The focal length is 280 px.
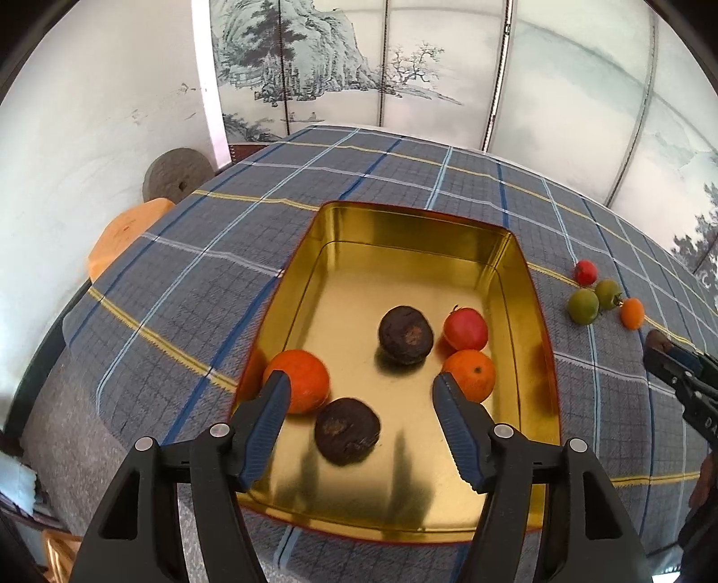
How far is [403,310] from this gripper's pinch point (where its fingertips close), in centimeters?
6.5

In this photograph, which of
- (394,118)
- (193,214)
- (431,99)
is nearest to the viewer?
(193,214)

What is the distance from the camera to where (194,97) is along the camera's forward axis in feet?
3.38

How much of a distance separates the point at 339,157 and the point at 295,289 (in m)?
0.32

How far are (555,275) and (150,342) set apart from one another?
41.6 cm

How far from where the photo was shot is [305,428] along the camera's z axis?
6.25 inches

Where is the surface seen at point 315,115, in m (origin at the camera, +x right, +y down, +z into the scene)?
(-0.206, -0.879, 1.063)

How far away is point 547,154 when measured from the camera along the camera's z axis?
63.6 cm

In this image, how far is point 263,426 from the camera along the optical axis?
80 mm

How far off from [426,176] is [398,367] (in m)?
0.31

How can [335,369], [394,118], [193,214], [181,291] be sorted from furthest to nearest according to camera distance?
1. [394,118]
2. [193,214]
3. [181,291]
4. [335,369]

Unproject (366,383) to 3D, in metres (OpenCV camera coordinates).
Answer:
(0.005, 0.054, 0.180)

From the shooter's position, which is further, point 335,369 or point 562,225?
point 562,225

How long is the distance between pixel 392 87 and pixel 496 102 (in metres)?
0.44

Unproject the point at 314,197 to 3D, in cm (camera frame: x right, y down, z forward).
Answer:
(-5.6, -13.2, 32.5)

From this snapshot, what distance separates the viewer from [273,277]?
0.788ft

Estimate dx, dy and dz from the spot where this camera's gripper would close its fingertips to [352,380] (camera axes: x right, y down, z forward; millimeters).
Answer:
(-5, 17, 51)

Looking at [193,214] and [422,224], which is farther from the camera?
[193,214]

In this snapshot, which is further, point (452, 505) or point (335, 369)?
point (335, 369)

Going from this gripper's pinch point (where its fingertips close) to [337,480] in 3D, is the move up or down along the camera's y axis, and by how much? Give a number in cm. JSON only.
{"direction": "down", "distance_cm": 7.0}

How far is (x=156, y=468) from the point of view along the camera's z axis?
0.05m

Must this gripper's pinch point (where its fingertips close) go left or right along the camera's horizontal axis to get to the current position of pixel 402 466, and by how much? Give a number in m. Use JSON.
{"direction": "right", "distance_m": 0.026}

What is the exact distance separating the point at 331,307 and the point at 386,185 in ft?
0.71

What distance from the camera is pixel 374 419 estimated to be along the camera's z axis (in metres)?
0.14

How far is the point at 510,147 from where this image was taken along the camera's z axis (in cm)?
68.8

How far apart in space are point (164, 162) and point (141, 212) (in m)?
0.69

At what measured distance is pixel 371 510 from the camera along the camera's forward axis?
0.13 meters
